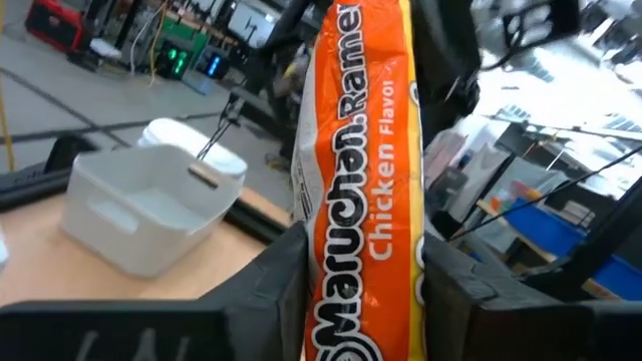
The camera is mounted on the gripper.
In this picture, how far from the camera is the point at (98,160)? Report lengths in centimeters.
35.6cm

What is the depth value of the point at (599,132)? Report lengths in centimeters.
367.7cm

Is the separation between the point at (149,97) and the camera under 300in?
yes

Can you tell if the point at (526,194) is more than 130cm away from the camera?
yes

